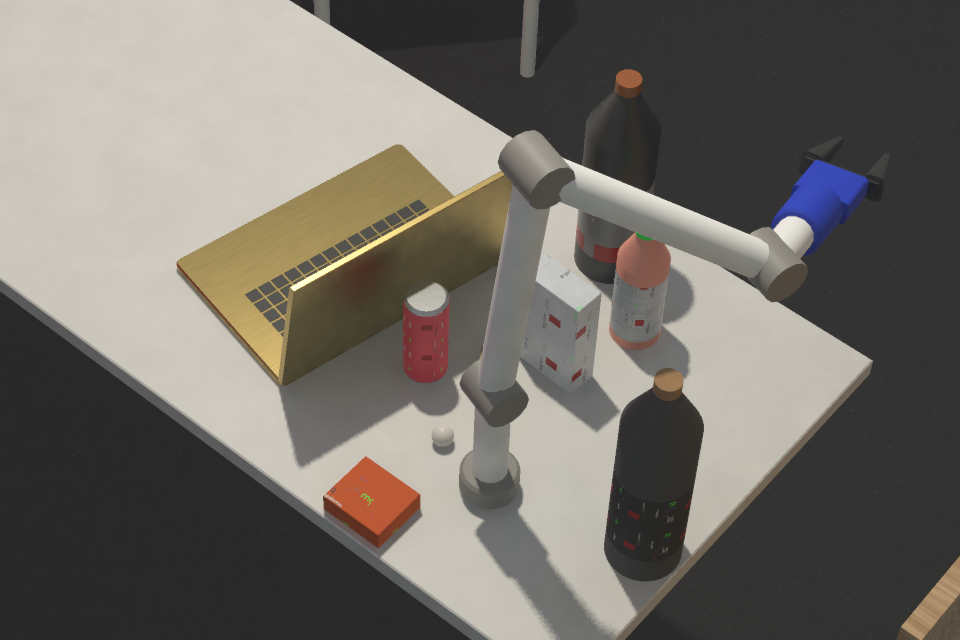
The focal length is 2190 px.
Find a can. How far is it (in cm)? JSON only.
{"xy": [425, 331], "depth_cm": 252.0}
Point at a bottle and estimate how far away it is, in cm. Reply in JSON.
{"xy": [653, 480], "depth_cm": 228.5}
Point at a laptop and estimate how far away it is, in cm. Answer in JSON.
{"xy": [357, 282], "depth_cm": 249.1}
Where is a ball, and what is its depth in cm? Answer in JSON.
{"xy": [442, 435], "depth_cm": 252.5}
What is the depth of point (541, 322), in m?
2.548
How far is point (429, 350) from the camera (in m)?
2.548
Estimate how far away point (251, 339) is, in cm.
262.1
